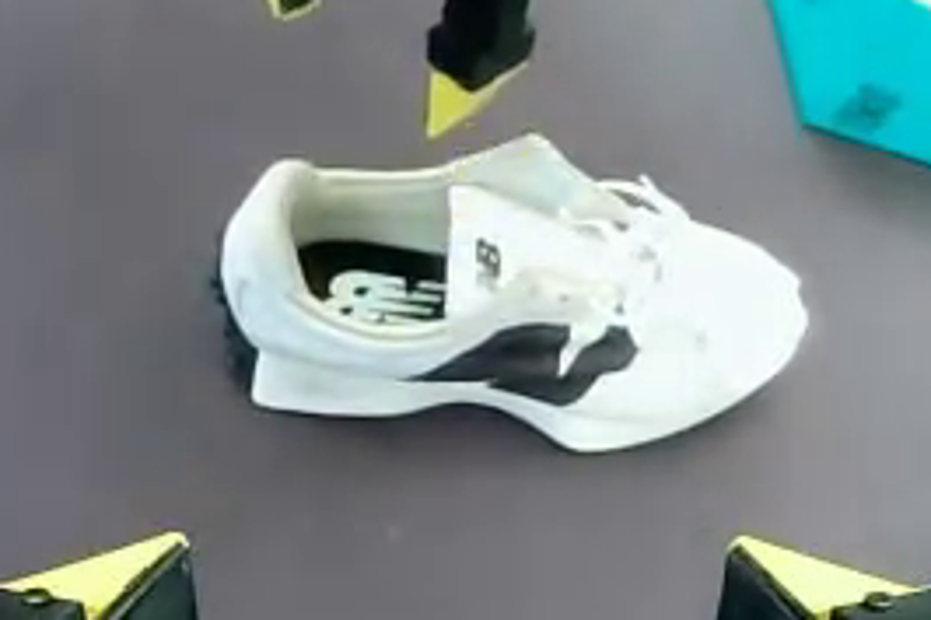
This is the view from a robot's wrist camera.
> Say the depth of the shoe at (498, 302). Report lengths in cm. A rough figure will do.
28 centimetres
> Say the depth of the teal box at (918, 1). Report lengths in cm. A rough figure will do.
37 centimetres
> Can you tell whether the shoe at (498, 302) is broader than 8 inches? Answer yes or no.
no
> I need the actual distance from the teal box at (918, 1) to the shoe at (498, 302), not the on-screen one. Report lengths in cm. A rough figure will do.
34 centimetres
